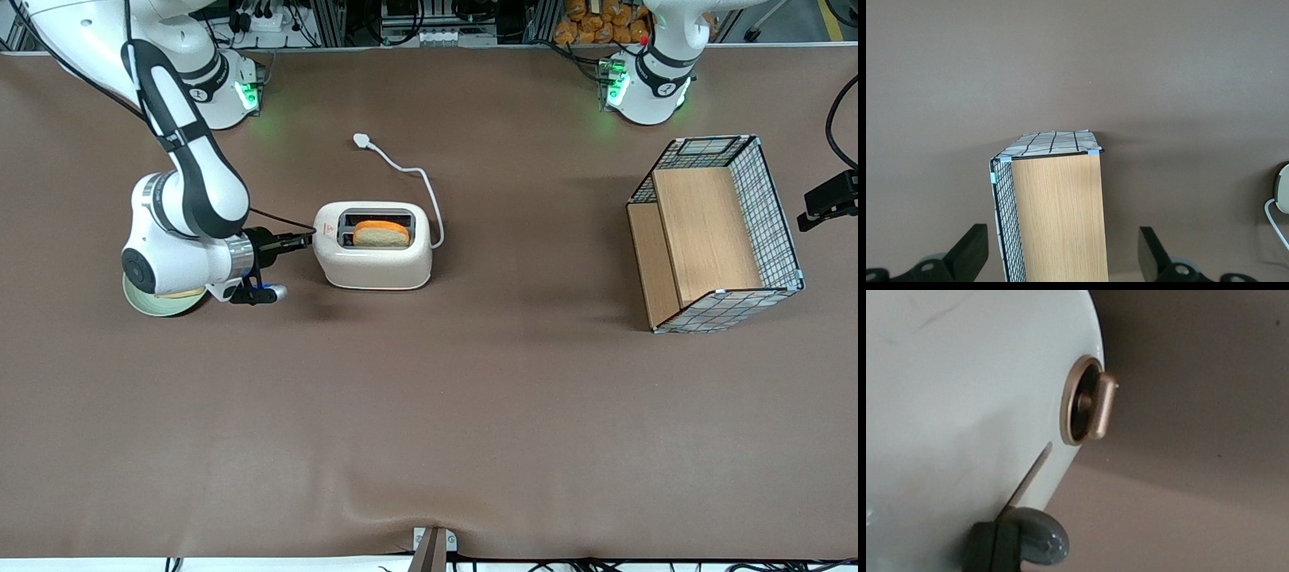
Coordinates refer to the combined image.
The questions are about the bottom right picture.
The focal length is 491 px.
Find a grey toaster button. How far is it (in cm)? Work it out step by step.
Pixel: (1040, 534)
Edge pixels: (1024, 507), (1052, 564)
Span in the image = sqrt((1052 - 1024)^2 + (564 - 507)^2) = 64 px
Real span: about 2.0 cm
Distance from the camera = focal length * real span / span in the image = 491 * 2.0 / 64 = 15.3 cm
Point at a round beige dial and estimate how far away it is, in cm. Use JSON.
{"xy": [1087, 402], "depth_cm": 20.9}
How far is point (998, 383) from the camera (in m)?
0.163
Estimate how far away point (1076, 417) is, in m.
0.207
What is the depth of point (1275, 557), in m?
0.277
